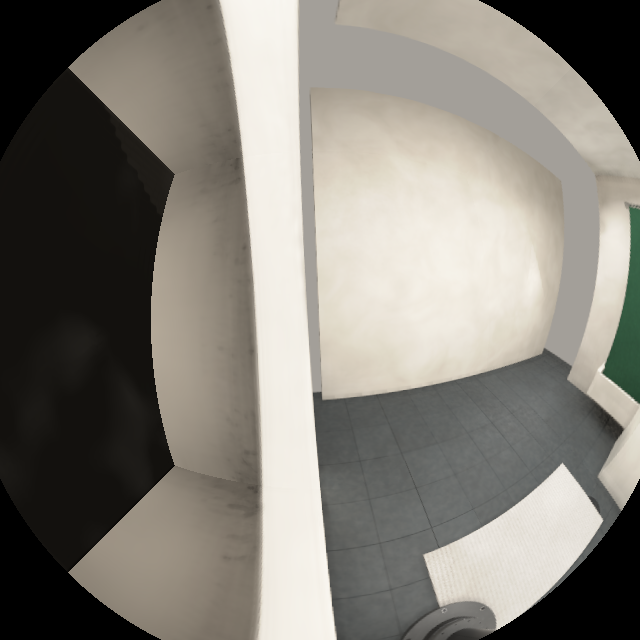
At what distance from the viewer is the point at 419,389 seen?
73.02 inches

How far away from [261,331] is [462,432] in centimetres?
190.3

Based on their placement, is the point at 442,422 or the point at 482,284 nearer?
the point at 442,422

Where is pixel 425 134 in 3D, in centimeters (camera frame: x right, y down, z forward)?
(81.8, -143.9, 108.3)

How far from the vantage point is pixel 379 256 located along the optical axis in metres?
1.427

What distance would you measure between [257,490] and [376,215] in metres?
1.530

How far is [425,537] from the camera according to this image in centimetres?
61.7

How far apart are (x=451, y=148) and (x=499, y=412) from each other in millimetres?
2313

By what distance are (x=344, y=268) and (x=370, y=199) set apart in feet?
1.720

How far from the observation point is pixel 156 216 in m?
0.057

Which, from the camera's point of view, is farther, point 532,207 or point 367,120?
point 532,207

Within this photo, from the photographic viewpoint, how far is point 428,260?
1455 millimetres

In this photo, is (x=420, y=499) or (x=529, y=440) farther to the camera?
(x=529, y=440)

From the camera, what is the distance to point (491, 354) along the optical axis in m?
1.851

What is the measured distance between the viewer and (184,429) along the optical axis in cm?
6.9

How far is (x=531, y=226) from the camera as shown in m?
1.354

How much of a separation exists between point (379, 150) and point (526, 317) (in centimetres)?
243.6

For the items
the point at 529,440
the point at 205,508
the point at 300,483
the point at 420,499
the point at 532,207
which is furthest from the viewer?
the point at 532,207

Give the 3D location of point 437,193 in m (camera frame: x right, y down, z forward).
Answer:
(0.892, -0.961, 1.269)

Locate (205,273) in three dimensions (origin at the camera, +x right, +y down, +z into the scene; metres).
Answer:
(-0.062, -0.025, 0.103)

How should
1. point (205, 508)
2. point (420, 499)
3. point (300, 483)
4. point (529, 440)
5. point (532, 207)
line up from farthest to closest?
point (532, 207) → point (529, 440) → point (420, 499) → point (205, 508) → point (300, 483)

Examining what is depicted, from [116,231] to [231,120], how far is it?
0.149 m

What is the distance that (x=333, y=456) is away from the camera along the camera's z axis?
1262 millimetres
